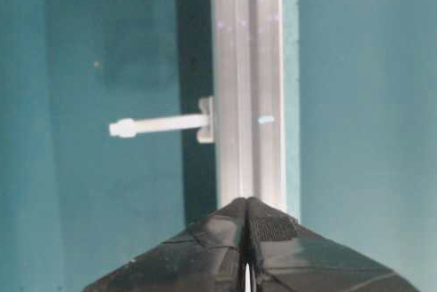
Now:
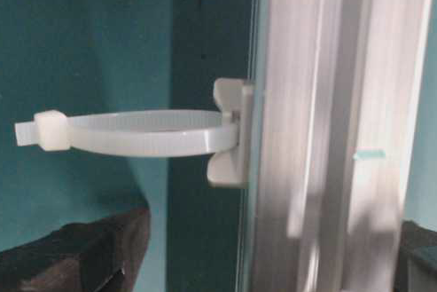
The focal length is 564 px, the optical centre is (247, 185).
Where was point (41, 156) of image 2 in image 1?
[113, 156]
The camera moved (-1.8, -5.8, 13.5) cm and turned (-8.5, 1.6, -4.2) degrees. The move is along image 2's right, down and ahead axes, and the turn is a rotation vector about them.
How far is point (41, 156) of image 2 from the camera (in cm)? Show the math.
Same point in image 1: (113, 156)
Lens distortion: small
With the camera's turn undone = (113, 156) rotated by (8.5, -1.6, 4.2) degrees = (99, 60)
Disparity in y = 60 − 156 = -96 px
Pixels from centre = 60 − 185 = -125 px
Depth = (focal length × move down − pixels from centre × move ahead) ÷ disparity = (564 × (-5.8) − (-125) × 13.5) ÷ (-96) = (-3271.2 − (-1687.5)) ÷ (-96) = -1583.7 ÷ (-96) = 16.5 cm
